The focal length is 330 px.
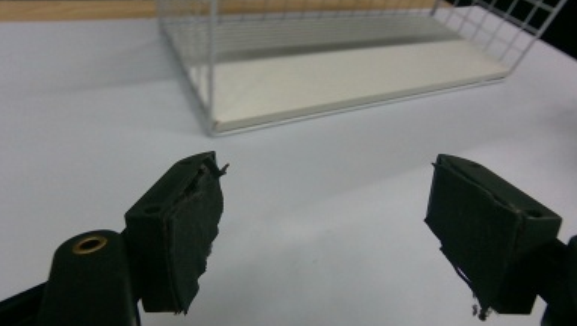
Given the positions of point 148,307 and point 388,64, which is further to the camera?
point 388,64

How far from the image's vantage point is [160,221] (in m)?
0.066

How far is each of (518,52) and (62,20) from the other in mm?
617

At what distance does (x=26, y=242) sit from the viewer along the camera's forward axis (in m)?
0.177

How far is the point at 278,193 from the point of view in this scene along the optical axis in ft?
0.754

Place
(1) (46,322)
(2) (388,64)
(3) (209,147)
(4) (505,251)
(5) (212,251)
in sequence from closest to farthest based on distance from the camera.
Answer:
(1) (46,322), (4) (505,251), (5) (212,251), (3) (209,147), (2) (388,64)

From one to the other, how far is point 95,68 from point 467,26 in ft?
1.805

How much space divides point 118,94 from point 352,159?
0.199m

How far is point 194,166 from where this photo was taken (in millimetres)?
89

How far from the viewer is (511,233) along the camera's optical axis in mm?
68

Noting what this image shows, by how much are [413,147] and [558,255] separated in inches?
9.26

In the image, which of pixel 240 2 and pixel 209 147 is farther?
pixel 240 2

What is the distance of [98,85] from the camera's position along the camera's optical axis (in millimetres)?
274

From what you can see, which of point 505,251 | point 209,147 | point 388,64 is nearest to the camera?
point 505,251

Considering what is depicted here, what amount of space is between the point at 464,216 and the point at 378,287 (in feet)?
0.418

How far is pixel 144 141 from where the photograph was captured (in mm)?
241

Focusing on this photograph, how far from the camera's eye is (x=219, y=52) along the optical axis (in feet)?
1.028

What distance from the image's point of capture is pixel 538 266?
69 millimetres

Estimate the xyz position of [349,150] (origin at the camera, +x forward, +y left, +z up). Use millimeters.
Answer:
(274, -51, 11)

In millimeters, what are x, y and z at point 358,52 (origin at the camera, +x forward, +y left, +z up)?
(366, -79, 124)

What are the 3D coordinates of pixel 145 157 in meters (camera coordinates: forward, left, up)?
(0.231, 0.100, 0.004)
